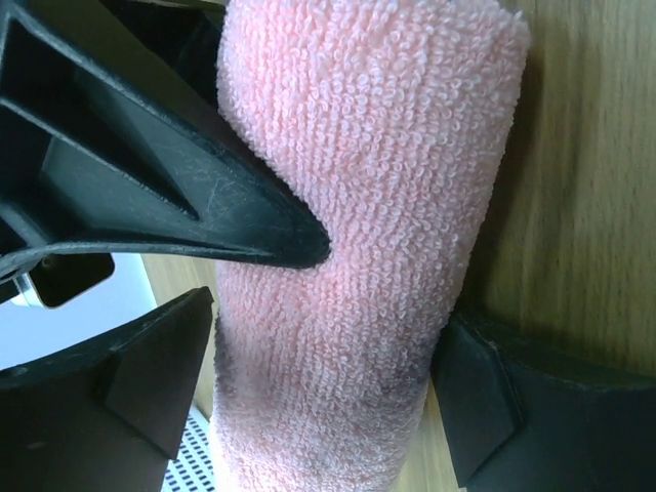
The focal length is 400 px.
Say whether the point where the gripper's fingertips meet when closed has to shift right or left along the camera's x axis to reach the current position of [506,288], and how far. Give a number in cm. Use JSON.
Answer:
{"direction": "right", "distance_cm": 6.0}

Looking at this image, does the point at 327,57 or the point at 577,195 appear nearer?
the point at 327,57

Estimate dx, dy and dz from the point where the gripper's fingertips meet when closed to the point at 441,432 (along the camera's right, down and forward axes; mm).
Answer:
(53, 61, 20)

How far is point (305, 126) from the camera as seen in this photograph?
87 millimetres

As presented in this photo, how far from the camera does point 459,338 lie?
4.17 inches

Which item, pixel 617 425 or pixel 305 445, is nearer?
pixel 617 425

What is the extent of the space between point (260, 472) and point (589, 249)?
12.4 cm

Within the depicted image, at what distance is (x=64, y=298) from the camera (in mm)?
187

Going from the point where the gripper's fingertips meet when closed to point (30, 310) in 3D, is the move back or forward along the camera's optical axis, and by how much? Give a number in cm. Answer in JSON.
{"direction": "forward", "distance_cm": 34.3}

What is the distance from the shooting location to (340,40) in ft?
0.245

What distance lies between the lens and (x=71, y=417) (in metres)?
0.070

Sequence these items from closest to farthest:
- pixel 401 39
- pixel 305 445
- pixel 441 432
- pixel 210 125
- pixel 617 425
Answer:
pixel 617 425 < pixel 401 39 < pixel 210 125 < pixel 305 445 < pixel 441 432

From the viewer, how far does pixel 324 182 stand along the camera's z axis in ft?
0.298

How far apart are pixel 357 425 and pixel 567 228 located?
0.271ft

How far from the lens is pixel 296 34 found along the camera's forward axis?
0.078 m

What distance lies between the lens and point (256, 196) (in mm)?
95

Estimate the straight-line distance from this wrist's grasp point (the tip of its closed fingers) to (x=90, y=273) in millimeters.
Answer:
125

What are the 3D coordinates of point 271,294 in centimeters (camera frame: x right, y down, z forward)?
(-1.6, 1.2, 11.1)

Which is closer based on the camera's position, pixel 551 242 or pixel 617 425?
pixel 617 425

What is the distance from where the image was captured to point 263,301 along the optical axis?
0.369 ft

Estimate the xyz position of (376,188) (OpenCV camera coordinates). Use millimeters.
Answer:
(10, -14, 88)

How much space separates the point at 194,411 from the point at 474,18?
588 millimetres

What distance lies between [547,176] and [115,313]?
585 millimetres

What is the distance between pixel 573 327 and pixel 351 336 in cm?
6.2

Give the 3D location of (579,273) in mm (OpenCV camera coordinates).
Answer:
(65, 6, 104)

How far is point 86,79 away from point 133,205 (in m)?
0.032

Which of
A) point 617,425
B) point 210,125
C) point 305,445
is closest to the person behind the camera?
point 617,425
